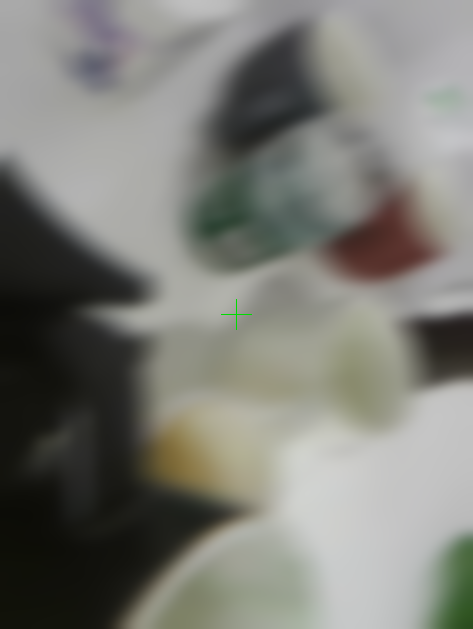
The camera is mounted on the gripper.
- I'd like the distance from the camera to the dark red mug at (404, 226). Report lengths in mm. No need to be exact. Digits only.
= 359
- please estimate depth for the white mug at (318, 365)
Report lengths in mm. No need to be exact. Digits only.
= 270
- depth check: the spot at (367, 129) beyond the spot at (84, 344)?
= yes
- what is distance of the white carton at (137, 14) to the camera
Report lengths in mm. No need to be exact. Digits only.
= 244
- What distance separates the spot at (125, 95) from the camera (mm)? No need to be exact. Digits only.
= 299
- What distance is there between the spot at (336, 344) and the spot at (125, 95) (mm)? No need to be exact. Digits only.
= 196
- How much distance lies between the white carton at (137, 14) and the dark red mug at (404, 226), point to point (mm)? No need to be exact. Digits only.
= 213
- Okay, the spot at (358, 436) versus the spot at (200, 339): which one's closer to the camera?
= spot at (358, 436)
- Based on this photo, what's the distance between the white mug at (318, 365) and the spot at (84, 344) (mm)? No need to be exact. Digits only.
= 203
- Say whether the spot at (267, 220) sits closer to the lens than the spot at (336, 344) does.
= yes
